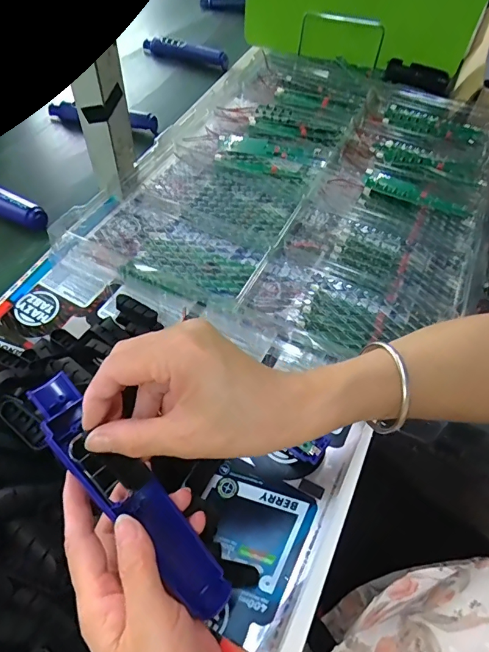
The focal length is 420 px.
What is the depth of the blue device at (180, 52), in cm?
81.4
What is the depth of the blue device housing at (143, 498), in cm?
26.4
